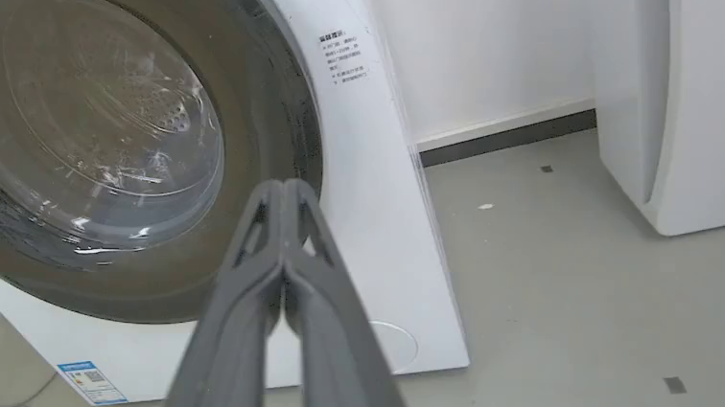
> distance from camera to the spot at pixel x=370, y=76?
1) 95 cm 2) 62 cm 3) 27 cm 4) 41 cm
4
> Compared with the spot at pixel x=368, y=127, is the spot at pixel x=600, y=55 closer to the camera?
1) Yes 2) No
2
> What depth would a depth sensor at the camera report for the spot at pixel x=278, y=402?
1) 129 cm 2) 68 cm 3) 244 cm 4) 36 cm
2
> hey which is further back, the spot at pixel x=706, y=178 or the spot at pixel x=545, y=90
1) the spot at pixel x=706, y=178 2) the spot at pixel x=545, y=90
2
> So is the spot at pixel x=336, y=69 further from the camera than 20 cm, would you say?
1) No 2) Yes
2
